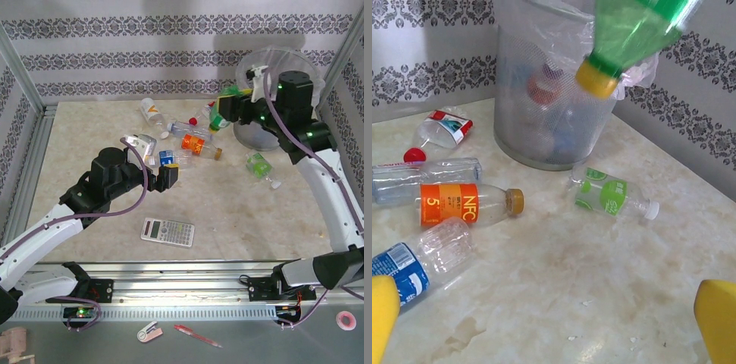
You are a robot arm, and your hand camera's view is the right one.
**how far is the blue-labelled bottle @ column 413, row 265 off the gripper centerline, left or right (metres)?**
0.145 m to the left

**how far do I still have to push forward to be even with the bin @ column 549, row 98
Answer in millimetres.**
406 mm

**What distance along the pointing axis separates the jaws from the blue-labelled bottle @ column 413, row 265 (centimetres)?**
18.1 cm

